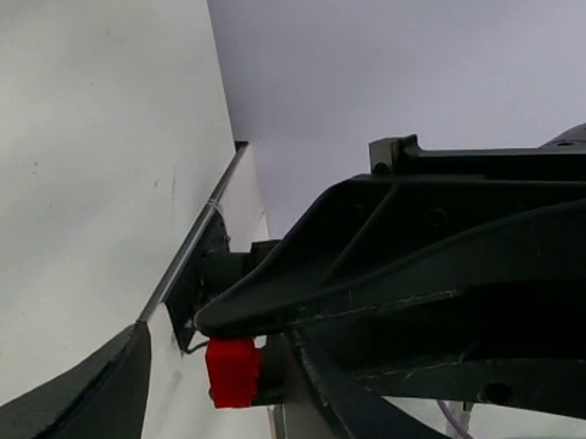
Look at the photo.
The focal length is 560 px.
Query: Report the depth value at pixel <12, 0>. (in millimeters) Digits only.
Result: 373
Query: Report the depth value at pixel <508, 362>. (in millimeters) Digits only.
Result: 156
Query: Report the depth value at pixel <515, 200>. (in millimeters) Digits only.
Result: 159
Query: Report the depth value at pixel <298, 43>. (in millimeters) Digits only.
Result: 801
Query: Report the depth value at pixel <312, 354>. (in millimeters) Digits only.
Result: 119
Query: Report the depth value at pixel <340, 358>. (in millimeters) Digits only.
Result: 157
